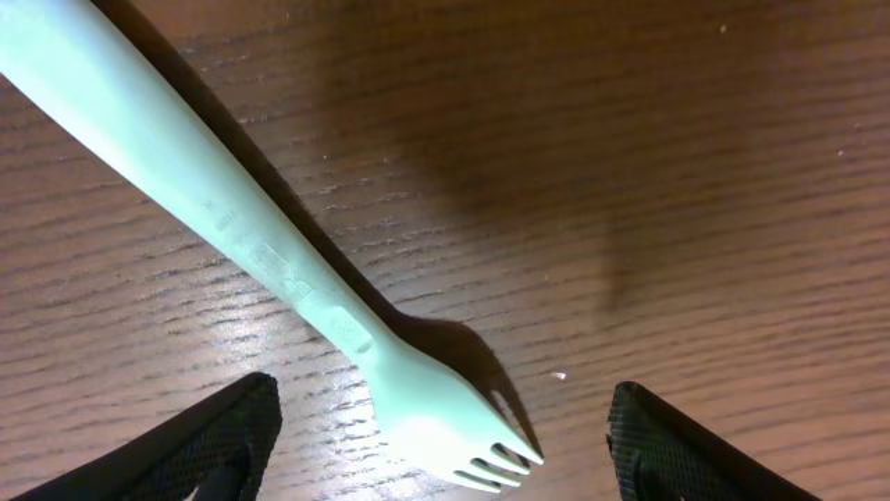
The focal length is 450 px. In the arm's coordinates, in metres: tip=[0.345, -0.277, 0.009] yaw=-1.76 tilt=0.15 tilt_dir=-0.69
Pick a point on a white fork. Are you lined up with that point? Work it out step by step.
White fork: pixel (73, 63)
Spot straight below the gripper: (437, 385)
Gap right in the picture ≈ -0.069 m
Gap up in the picture ≈ 0.070 m
Picture right, in the arm's axes = (cos(yaw), sin(yaw)) = (cos(-1.76), sin(-1.76)) = (-0.188, -0.982)
Picture up, in the arm's axes = (-sin(yaw), cos(yaw)) = (0.982, -0.188)
Move = gap right × picture right + gap up × picture up = -0.069 × (-0.188, -0.982) + 0.070 × (0.982, -0.188) = (0.082, 0.055) m
New position = tip + move = (0.345, -0.277) + (0.082, 0.055) = (0.427, -0.222) m
Length of the move = √(0.082² + 0.055²) = 0.099 m
Lined up (within 0.02 m)? 0.099 ≥ 0.02, so no
